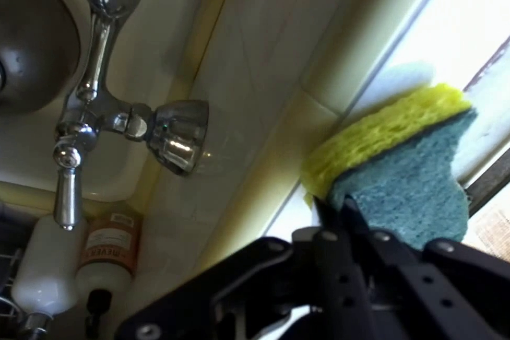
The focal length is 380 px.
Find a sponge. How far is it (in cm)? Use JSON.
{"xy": [407, 184], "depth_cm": 16.1}
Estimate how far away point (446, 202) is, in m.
0.170
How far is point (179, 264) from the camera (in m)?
0.294
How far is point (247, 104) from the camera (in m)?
0.234
